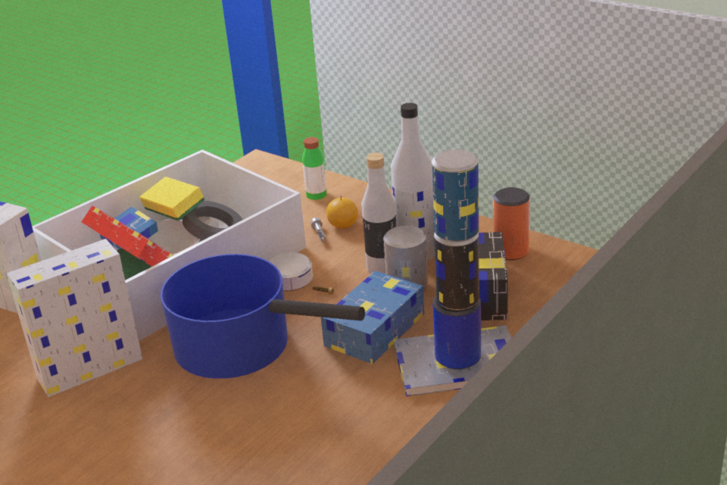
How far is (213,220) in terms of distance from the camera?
2.13m

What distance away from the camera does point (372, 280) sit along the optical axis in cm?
179.6

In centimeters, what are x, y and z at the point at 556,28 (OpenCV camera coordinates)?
(38.4, -42.5, 207.4)

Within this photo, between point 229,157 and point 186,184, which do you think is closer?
point 186,184

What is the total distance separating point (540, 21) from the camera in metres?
2.09

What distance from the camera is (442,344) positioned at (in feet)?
5.34

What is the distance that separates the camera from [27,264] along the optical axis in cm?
187.1

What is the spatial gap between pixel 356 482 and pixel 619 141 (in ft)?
3.24

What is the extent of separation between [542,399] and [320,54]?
4.932 ft

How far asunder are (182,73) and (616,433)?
4.14 m

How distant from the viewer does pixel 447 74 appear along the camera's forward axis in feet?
7.52

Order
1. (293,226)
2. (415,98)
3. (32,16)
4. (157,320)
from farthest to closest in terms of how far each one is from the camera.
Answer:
(32,16) > (415,98) > (293,226) > (157,320)

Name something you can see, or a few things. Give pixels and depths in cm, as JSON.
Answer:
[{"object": "bottle", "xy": [313, 170], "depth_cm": 214.6}, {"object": "box", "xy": [382, 319], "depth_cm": 169.7}]

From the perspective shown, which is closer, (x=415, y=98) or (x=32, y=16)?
(x=415, y=98)

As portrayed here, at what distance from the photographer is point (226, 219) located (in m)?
2.05

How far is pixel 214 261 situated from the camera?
179.8 cm

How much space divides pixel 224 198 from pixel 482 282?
2.159 ft

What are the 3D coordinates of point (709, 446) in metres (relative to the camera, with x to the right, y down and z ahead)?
(0.622, 0.367, 1.879)
